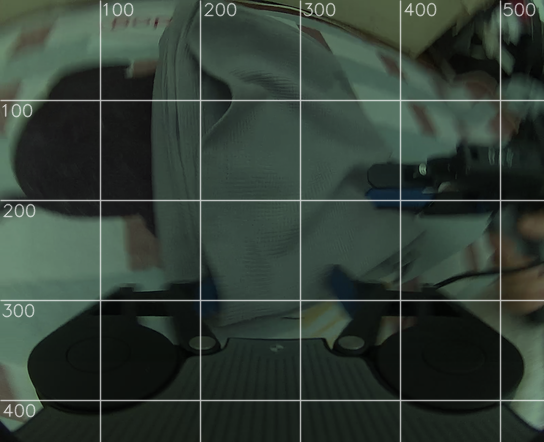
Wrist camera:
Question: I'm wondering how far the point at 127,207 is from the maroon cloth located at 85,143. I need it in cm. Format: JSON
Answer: {"answer_cm": 7}

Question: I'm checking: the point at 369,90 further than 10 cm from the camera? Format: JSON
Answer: {"answer": true}

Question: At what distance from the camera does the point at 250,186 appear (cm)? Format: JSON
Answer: {"answer_cm": 14}

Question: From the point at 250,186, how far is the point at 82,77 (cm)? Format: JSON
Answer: {"answer_cm": 20}

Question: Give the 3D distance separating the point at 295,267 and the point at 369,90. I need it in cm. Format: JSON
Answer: {"answer_cm": 26}

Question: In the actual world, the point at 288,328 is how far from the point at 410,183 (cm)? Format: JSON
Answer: {"answer_cm": 14}

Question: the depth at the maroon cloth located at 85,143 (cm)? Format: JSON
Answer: {"answer_cm": 14}

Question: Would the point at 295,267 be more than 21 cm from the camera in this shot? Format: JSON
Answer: {"answer": false}

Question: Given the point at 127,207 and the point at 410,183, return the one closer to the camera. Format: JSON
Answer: {"answer": "point at 127,207"}

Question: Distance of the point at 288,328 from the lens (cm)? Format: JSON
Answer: {"answer_cm": 16}

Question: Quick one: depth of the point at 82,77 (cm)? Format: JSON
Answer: {"answer_cm": 15}

